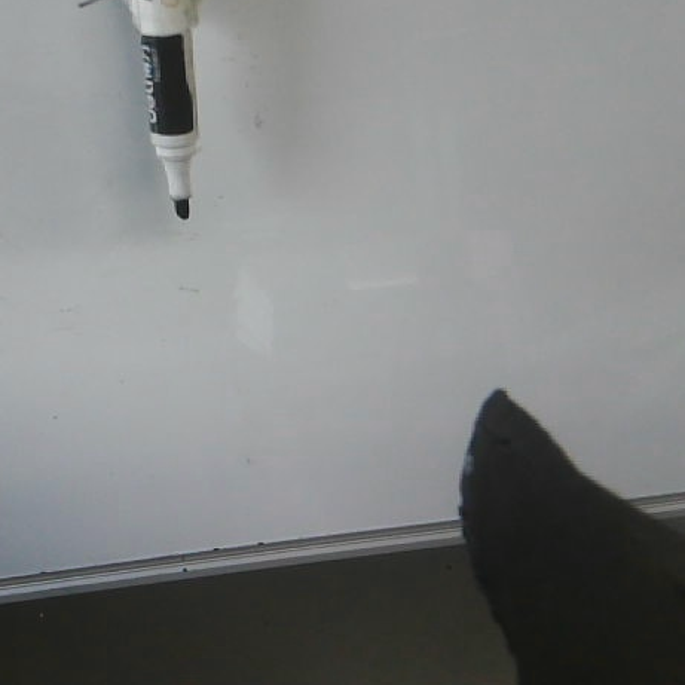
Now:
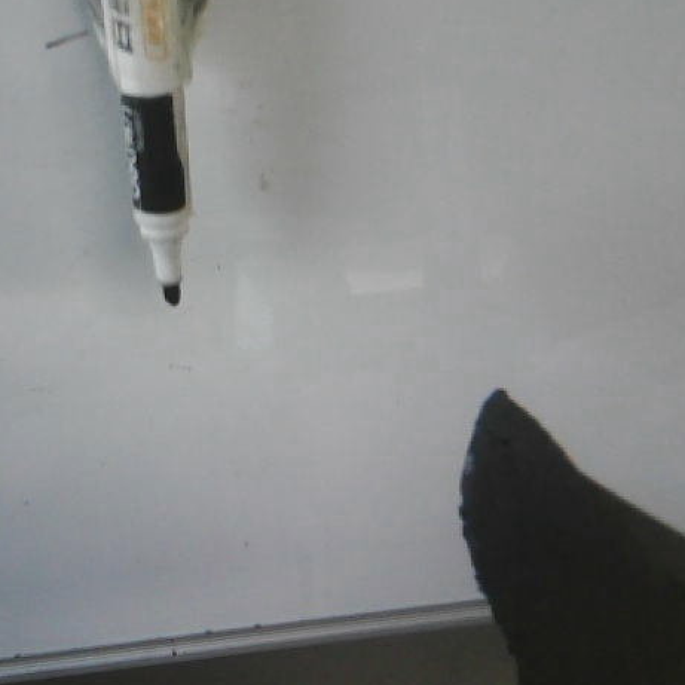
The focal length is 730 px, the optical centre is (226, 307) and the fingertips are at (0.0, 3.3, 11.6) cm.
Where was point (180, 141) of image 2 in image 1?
[189, 74]
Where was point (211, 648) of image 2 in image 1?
[218, 565]
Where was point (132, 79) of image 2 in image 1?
[151, 22]
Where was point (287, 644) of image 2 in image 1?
[286, 562]
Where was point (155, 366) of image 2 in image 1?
[166, 291]
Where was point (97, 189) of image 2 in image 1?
[117, 126]
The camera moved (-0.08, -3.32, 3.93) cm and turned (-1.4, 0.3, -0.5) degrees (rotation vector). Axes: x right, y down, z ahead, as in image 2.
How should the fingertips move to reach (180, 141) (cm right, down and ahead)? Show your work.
Same point in image 1: (189, 74)
Lens distortion: small
With the camera's turn undone = (189, 74) rotated by (1.4, -0.3, 0.5) degrees = (187, 54)
Shift in y = 54 − 141 = -87 px
Pixels from centre = 54 − 307 = -253 px
Depth = (focal length × move down − pixels from centre × move ahead) / shift = (730 × (-3.32) − (-253) × 3.93) / (-87) = (-2423.6 − (-994.29)) / (-87) = -1429.31 / (-87) = 16.4 cm
Right of the camera = (x − centre x) × depth / focal length = (180 − 226) × 16.4 / 730 = -1.0 cm
Down from the camera = (y − centre y) × depth / focal length = (141 − 307) × 16.4 / 730 = -3.7 cm
Offset = (right, down, depth) − fingertips = (-1.0, -3.7, 16.4) − (0.0, 3.3, 11.6) = (-1.0, -7.0, 4.8) cm
Between the fingers? no
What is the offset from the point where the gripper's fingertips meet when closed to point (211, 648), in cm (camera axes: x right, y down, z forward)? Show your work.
Same point in image 1: (218, 565)
Lens distortion: small
With the camera's turn undone = (218, 565) rotated by (1.4, -0.3, 0.5) degrees = (212, 545)
Shift in y = 545 − 648 = -103 px
Pixels from centre = 545 − 307 = 238 px
Depth = (focal length × move down − pixels from centre × move ahead) / shift = (730 × (-3.32) − 238 × 3.93) / (-103) = (-2423.6 − 935.34) / (-103) = -3358.94 / (-103) = 32.6 cm
Right of the camera = (x − centre x) × depth / focal length = (211 − 226) × 32.6 / 730 = -0.7 cm
Down from the camera = (y − centre y) × depth / focal length = (648 − 307) × 32.6 / 730 = 15.2 cm
Offset = (right, down, depth) − fingertips = (-0.7, 15.2, 32.6) − (0.0, 3.3, 11.6) = (-0.7, 11.9, 21.0) cm
Between the fingers? no
